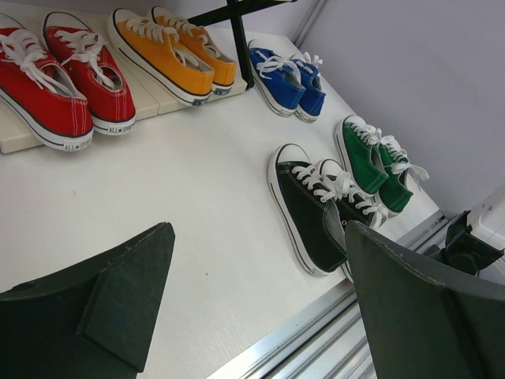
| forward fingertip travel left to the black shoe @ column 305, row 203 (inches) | 9 |
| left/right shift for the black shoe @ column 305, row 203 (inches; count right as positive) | 3 |
